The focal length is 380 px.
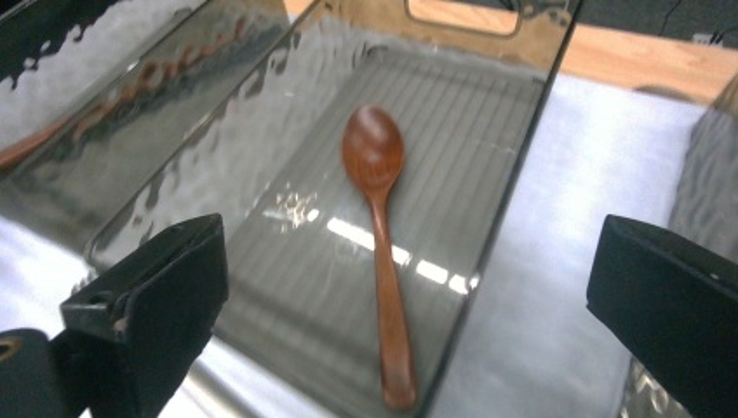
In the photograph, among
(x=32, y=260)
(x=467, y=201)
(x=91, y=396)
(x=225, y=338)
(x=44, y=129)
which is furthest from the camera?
(x=44, y=129)

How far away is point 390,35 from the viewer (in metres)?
0.312

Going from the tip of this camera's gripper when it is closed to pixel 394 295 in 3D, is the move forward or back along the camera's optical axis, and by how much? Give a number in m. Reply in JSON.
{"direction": "forward", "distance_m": 0.088}

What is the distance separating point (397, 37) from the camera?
310mm

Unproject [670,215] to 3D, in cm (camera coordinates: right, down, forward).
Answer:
(17.1, 0.4, 21.2)

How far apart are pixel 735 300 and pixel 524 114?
227 mm

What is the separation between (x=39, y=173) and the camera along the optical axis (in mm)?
202

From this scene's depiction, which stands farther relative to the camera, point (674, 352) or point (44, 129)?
point (44, 129)

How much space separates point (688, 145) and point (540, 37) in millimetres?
116

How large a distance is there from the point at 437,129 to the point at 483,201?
0.215 ft

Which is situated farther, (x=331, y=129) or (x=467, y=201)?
(x=331, y=129)

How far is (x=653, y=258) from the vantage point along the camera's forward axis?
0.071 m

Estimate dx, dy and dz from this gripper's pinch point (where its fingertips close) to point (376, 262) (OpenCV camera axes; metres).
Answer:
(-0.004, 0.024, 0.101)

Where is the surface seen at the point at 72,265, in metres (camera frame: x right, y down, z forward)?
(-0.196, 0.038, 0.248)

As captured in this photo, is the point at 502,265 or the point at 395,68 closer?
the point at 502,265

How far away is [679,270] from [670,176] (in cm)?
20.8

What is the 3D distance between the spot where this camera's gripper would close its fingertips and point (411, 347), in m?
0.104

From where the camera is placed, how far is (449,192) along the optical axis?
239mm

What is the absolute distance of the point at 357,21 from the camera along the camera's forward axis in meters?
0.292

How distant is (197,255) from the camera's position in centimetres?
7.4

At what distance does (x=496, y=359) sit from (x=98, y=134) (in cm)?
25.6

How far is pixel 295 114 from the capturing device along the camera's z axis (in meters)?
0.261

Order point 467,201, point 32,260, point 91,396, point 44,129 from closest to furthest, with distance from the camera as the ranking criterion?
1. point 91,396
2. point 467,201
3. point 32,260
4. point 44,129

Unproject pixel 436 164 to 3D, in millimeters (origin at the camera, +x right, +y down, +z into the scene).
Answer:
(45, -29, 251)

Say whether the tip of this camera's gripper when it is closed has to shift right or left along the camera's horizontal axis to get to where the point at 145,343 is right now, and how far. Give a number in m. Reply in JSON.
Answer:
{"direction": "left", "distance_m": 0.044}

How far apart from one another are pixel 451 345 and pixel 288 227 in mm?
120

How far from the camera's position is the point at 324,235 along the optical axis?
23.4 cm
